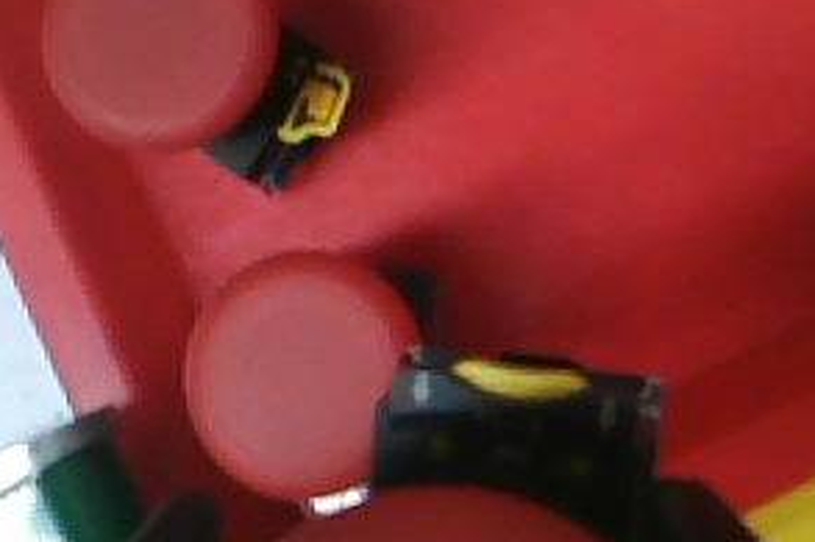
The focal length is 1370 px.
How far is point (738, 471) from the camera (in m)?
0.252
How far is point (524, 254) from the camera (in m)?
0.288
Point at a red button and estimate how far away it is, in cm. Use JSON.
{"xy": [162, 31], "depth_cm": 22.3}
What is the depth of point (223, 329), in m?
0.216
